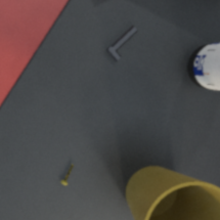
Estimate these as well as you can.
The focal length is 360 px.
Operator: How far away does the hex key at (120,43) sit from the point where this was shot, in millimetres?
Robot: 389
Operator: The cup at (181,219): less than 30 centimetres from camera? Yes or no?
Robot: no
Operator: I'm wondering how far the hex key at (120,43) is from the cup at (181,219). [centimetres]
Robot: 19.8
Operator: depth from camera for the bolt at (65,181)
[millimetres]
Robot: 394
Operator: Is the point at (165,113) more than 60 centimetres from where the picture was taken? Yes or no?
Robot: no
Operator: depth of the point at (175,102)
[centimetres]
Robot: 42.1
